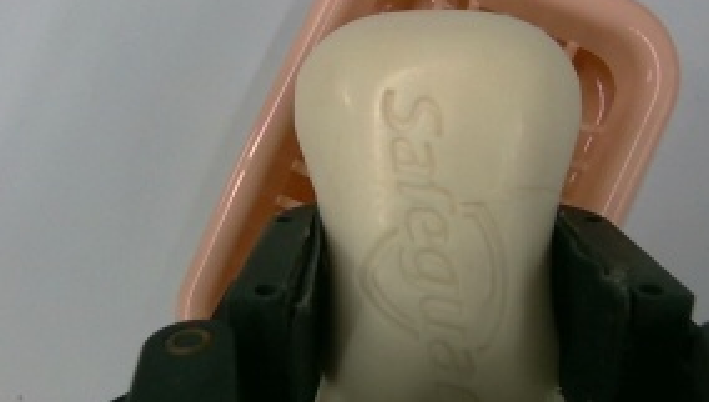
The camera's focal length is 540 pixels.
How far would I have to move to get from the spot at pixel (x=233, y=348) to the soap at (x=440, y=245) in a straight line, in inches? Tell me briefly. Looks like 1.3 inches.
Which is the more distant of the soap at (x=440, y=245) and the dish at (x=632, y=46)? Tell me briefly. The dish lies farther out.
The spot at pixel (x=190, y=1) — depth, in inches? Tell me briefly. I'd say 6.9 inches.
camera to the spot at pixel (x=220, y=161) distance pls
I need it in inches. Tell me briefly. It's about 6.7 inches away.
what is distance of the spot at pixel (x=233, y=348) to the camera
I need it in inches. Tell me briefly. Estimated at 2.6 inches.
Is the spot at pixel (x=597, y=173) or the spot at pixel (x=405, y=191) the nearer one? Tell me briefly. the spot at pixel (x=405, y=191)
